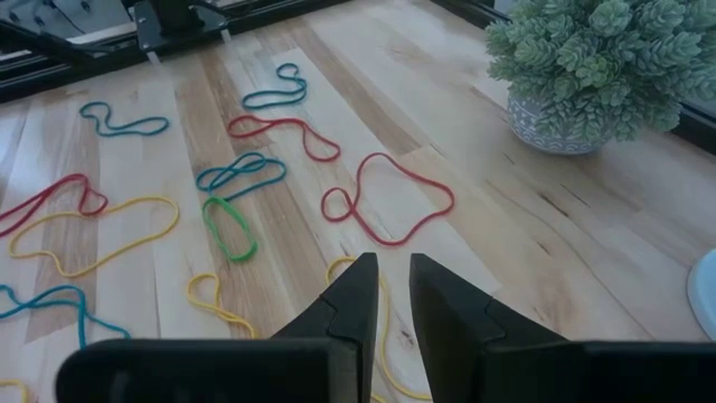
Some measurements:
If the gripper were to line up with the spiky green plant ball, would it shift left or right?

Right!

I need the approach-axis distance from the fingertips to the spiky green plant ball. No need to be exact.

About 147 mm.

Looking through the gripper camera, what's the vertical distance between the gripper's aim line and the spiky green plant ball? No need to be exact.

Nudge it 62 mm up.

